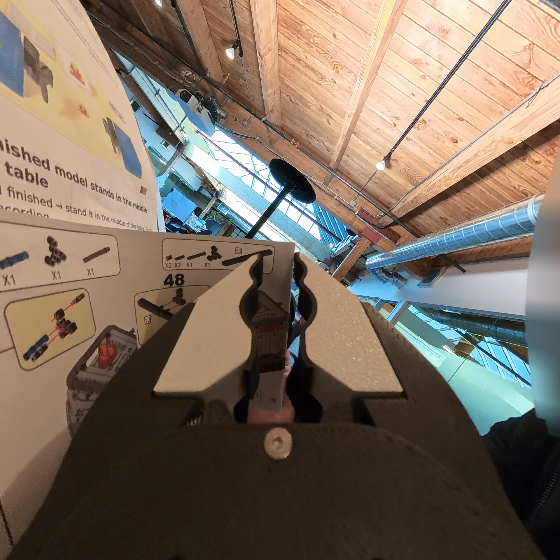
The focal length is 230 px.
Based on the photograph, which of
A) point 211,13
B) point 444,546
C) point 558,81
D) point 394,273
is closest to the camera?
point 444,546

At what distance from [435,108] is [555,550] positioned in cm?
296.7

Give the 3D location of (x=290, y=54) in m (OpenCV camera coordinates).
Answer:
(0.118, -2.635, 2.751)

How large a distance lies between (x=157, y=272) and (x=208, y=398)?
0.075m

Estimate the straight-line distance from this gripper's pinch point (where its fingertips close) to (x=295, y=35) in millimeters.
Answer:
3502

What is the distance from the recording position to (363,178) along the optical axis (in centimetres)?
385.4

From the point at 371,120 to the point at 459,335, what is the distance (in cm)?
338.9

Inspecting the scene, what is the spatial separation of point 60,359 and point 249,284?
0.221 feet

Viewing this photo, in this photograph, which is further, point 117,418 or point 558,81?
point 558,81

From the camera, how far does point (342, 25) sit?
212.1 centimetres

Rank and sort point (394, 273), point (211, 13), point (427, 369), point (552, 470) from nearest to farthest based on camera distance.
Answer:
point (427, 369)
point (552, 470)
point (211, 13)
point (394, 273)

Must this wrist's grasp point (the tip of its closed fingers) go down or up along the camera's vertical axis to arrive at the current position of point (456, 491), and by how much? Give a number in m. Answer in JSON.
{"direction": "down", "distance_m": 0.054}

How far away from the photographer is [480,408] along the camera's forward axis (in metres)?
2.087

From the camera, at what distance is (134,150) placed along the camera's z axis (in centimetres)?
15.7

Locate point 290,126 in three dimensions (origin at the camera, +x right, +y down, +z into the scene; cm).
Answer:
(18.0, -259.5, 397.1)

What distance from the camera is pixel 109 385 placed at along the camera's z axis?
2.53 inches

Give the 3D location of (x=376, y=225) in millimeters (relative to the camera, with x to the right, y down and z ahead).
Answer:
(1747, -993, 4246)

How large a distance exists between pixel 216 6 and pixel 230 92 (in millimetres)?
1419

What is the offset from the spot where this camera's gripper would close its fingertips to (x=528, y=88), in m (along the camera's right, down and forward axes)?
(1.773, -1.350, 1.522)

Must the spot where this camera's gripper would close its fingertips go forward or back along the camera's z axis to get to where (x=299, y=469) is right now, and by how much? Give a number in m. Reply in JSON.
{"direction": "back", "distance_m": 0.106}

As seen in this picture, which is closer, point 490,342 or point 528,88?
point 528,88

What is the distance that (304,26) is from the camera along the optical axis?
7.732 ft

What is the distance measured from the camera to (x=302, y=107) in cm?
338.2

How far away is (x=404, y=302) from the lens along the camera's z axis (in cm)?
425.4

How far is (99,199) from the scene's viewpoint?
0.374 feet

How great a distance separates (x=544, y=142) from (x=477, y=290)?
5.284 ft

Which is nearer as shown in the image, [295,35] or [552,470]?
[552,470]
